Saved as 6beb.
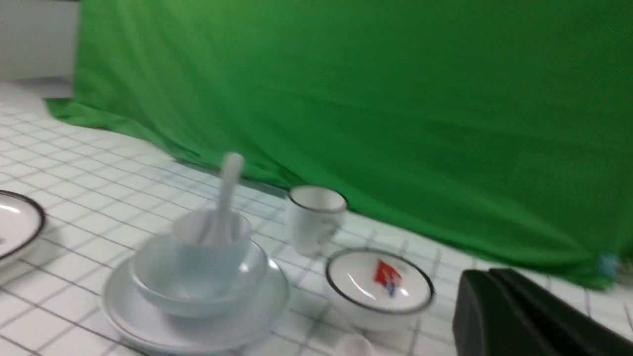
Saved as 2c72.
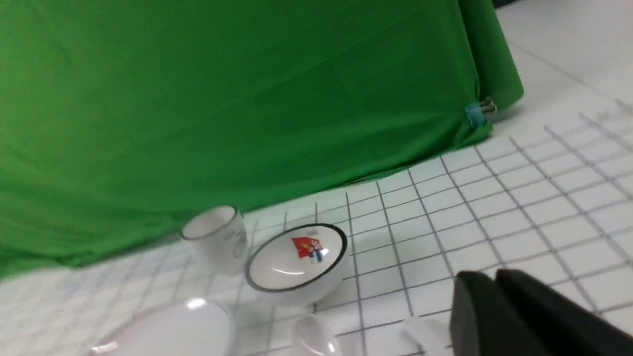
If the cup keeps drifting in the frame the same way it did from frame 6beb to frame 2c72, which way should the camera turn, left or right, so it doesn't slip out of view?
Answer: left
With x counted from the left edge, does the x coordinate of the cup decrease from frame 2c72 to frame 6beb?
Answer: no
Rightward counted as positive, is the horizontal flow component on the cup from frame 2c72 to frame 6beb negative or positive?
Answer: positive
